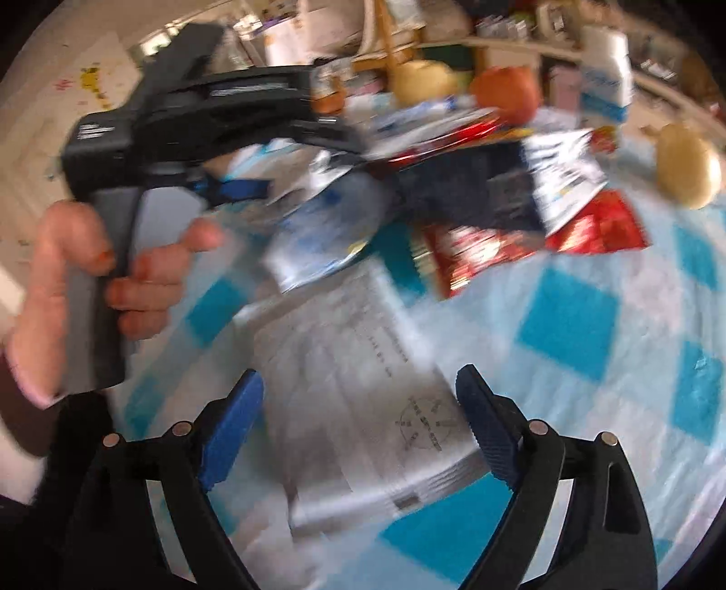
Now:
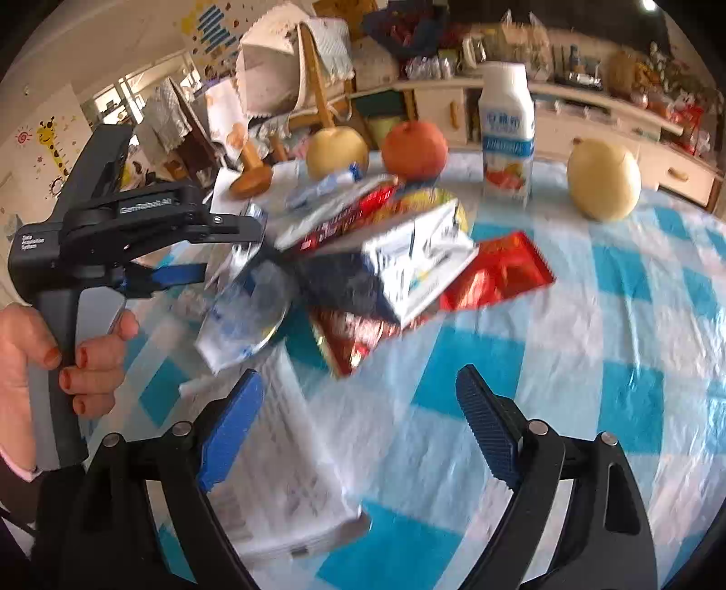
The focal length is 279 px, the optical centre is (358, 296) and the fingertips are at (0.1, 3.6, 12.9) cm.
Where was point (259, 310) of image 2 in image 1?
[345, 224]
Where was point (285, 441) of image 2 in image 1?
[395, 360]
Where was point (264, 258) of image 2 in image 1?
[355, 171]
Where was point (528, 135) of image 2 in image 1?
[624, 101]
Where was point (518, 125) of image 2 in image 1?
[615, 89]
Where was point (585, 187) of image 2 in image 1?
[671, 167]
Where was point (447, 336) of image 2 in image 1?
[548, 278]
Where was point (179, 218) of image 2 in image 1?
[292, 104]
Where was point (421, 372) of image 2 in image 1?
[524, 311]
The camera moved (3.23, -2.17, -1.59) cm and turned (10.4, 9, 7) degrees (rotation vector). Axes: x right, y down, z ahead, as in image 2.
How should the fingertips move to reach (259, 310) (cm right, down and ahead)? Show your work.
Match in image 1: (345, 224)
Lens distortion: too large to triangulate
Estimated depth: about 20.6 cm
Right of the camera: about -7.6 cm
Down from the camera: about 1.0 cm
Offset = (right, down, depth) - fingertips = (-7.6, 1.0, 20.6) - (0.1, 3.6, 12.9) = (-7.7, -2.6, 7.7) cm
Would the fingertips close on that exact spot? no
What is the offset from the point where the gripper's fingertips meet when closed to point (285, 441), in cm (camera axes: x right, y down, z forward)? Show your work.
Match in image 1: (395, 360)
Lens distortion: too large to triangulate
Estimated depth: about 12.5 cm
Right of the camera: about -3.8 cm
Down from the camera: about 7.4 cm
Offset = (right, down, depth) - fingertips = (-3.8, 7.4, 12.5) - (0.1, 3.6, 12.9) = (-3.9, 3.8, -0.4) cm
Would the fingertips close on that exact spot? no
